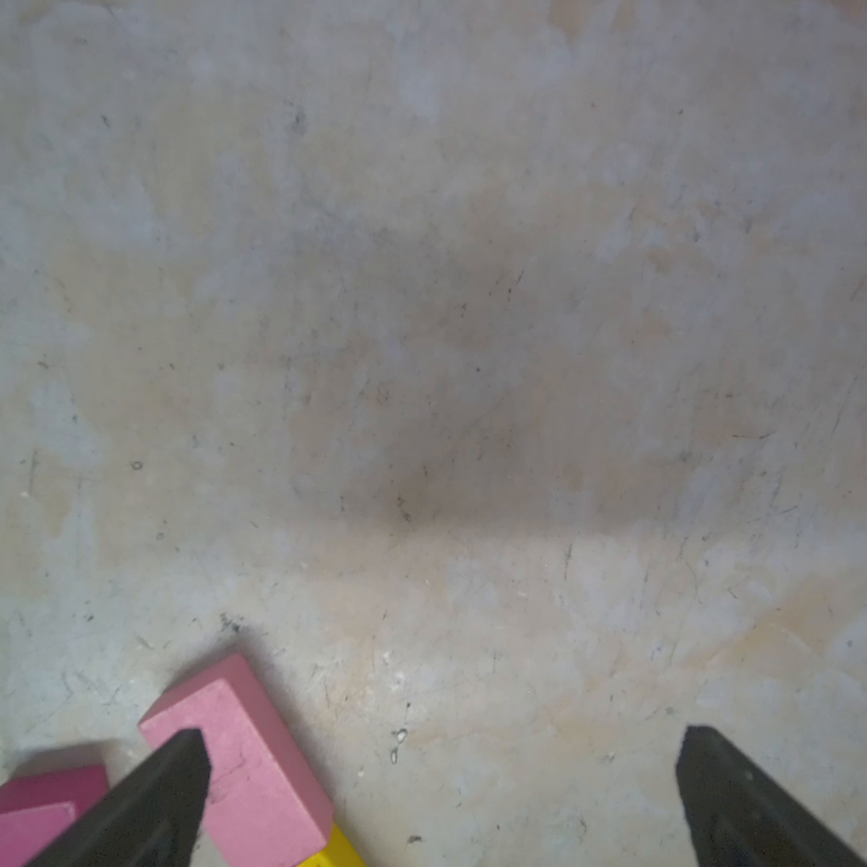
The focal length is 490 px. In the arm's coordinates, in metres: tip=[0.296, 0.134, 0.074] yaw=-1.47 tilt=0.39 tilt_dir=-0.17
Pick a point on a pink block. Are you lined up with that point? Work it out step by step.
Pink block: pixel (266, 820)
Going straight down, the gripper lands at: (432, 604)
Error right in the picture ≈ -0.050 m
Error up in the picture ≈ -0.054 m
Picture right, in the arm's axes = (cos(yaw), sin(yaw)) = (cos(-1.47), sin(-1.47)) = (0.101, -0.995)
Picture up, in the arm's axes = (-sin(yaw), cos(yaw)) = (0.995, 0.101)
Move = error right × picture right + error up × picture up = -0.050 × (0.101, -0.995) + (-0.054) × (0.995, 0.101) = (-0.059, 0.044) m
Target = tip + move = (0.296, 0.134) + (-0.059, 0.044) = (0.237, 0.178) m
Length of the move = √((-0.059)² + 0.044²) = 0.074 m
Lined up (within 0.02 m)? 0.074 ≥ 0.02, so no
